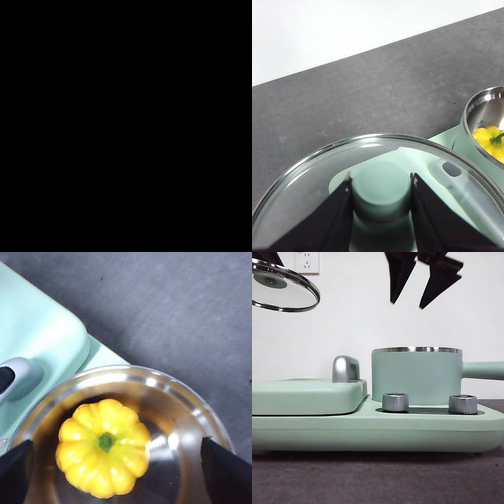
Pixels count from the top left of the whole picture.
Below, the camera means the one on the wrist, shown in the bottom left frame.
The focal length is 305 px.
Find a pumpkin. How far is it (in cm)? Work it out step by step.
Position in the image: (103, 446)
Edge pixels: (74, 485), (133, 410)
Size in the image = sqrt((133 - 74)^2 + (485 - 410)^2) = 95 px
Physical size: about 7.5 cm
Depth = focal length * physical size / size in the image = 305 * 7.5 / 95 = 24.1 cm
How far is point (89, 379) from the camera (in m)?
0.21
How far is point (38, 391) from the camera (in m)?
0.26
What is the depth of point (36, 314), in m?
0.28
